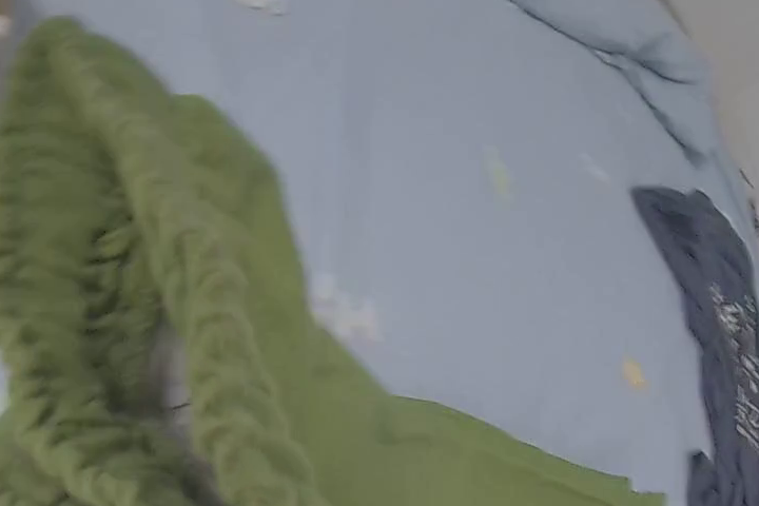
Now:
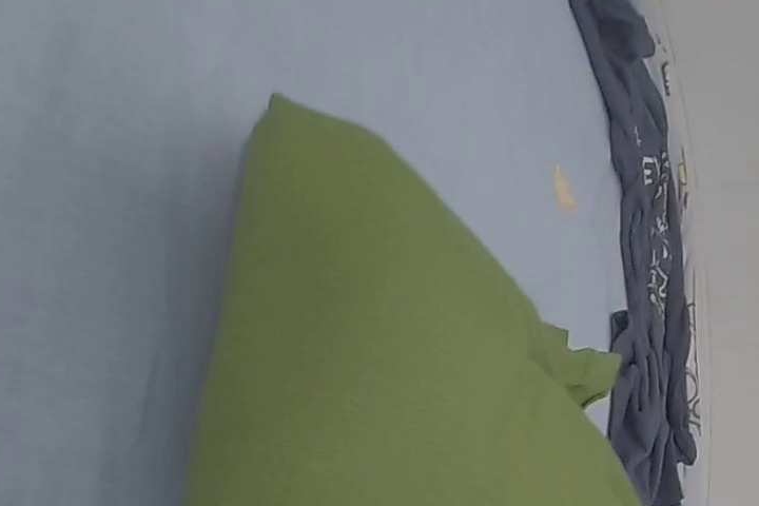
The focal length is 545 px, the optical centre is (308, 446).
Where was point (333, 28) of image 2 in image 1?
[464, 339]
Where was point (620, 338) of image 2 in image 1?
[698, 472]
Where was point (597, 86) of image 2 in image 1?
[669, 269]
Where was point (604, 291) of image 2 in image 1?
[678, 439]
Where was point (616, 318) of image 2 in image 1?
[692, 457]
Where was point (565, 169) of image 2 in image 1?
[634, 356]
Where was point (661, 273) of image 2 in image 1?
[751, 406]
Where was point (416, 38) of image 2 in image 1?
[512, 320]
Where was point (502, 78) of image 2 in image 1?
[574, 315]
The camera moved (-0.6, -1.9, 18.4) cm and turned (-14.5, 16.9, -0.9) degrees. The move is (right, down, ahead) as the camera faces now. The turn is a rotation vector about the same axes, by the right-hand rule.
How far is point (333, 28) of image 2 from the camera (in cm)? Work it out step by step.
Same point in image 1: (464, 339)
Lens distortion: too large to triangulate
Depth ~ 15.4 cm
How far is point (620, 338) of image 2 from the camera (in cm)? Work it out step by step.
Same point in image 1: (698, 472)
Lens distortion: too large to triangulate
Depth ~ 40.6 cm
